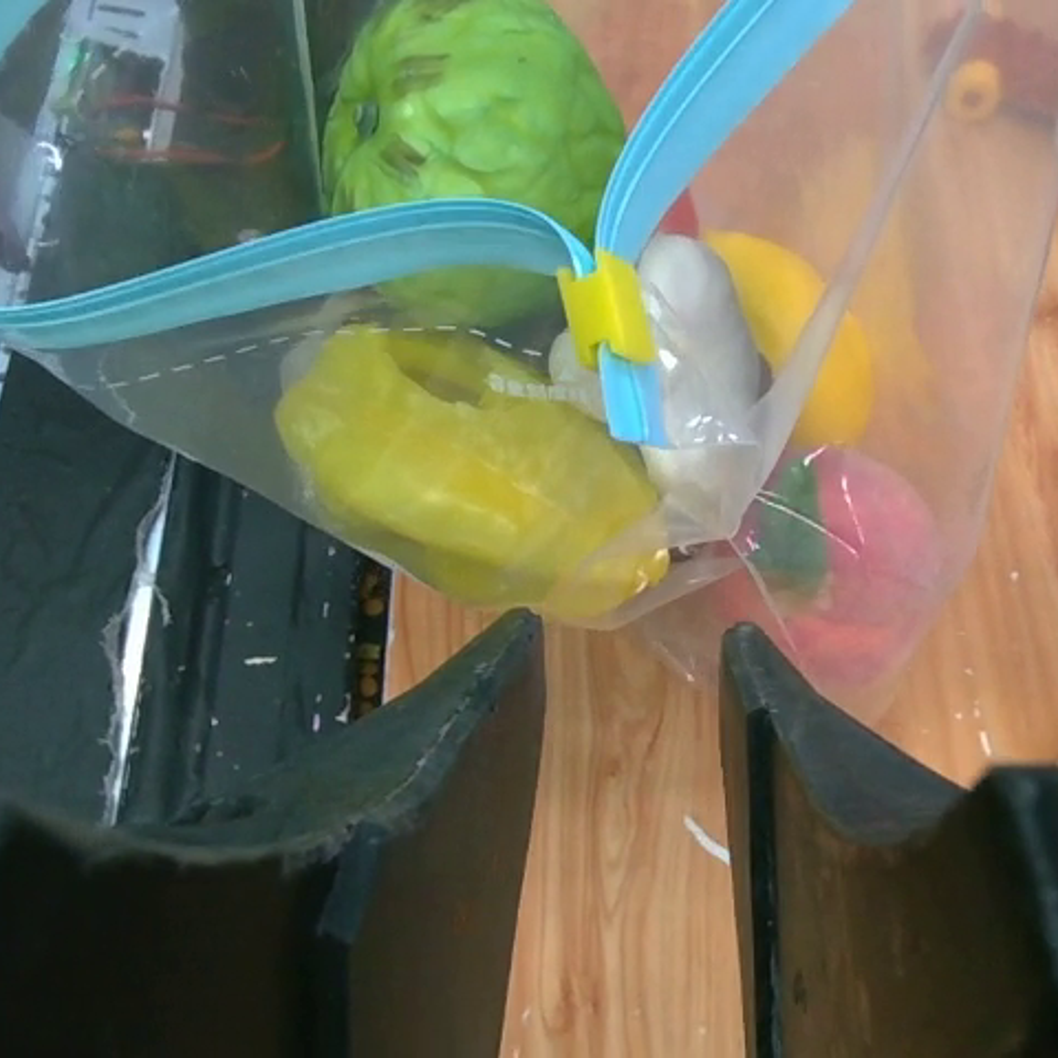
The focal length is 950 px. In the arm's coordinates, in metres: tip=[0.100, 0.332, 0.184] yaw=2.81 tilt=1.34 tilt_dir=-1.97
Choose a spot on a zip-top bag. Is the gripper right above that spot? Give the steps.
Zip-top bag: pixel (706, 384)
Where the gripper would land: (518, 808)
Error right in the image: about 0.007 m
Error up in the image: about 0.033 m
Image right, in the arm's axes = (cos(yaw), sin(yaw)) = (cos(2.81), sin(2.81)) = (-0.946, 0.326)
Image up, in the arm's axes = (-sin(yaw), cos(yaw)) = (-0.326, -0.946)
Move = error right * image right + error up * image up = 0.007 * (-0.946, 0.326) + 0.033 * (-0.326, -0.946) = (-0.017, -0.029) m
Goal = tip + move = (0.100, 0.332) + (-0.017, -0.029) = (0.083, 0.303) m
Length of the move = sqrt((-0.017)^2 + (-0.029)^2) = 0.034 m
Lined up (within 0.02 m)? 0.034 >= 0.02, so no
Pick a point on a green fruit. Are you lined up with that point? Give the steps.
Green fruit: pixel (472, 115)
Where the gripper would land: (518, 808)
Error right in the image: about -0.033 m
Error up in the image: about 0.087 m
Image right, in the arm's axes = (cos(yaw), sin(yaw)) = (cos(2.81), sin(2.81)) = (-0.946, 0.326)
Image up, in the arm's axes = (-sin(yaw), cos(yaw)) = (-0.326, -0.946)
Move = error right * image right + error up * image up = -0.033 * (-0.946, 0.326) + 0.087 * (-0.326, -0.946) = (0.003, -0.093) m
Goal = tip + move = (0.100, 0.332) + (0.003, -0.093) = (0.103, 0.239) m
Length of the move = sqrt(0.003^2 + (-0.093)^2) = 0.093 m
Lined up (within 0.02 m)? 0.093 >= 0.02, so no
